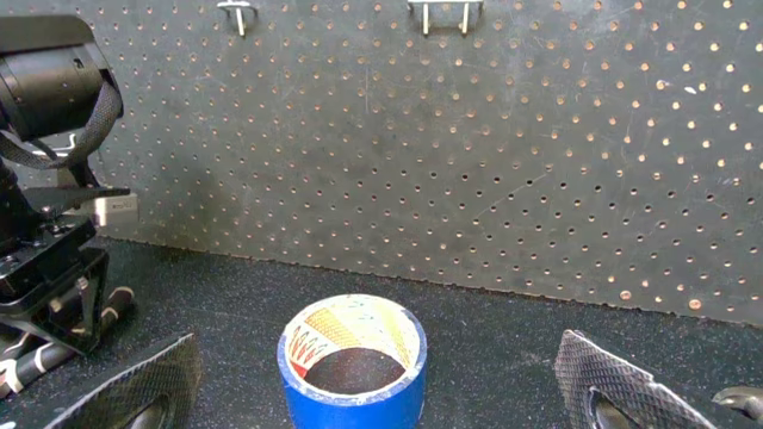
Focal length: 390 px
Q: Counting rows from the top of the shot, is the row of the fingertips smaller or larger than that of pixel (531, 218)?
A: larger
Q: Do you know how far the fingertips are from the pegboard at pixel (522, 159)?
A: 0.254 meters
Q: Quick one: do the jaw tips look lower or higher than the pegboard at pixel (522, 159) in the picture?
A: lower
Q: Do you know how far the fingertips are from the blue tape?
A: 0.128 meters
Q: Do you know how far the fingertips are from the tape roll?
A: 0.200 meters
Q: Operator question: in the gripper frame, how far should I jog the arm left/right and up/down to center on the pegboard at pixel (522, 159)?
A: right: 0.110 meters, down: 0.032 meters
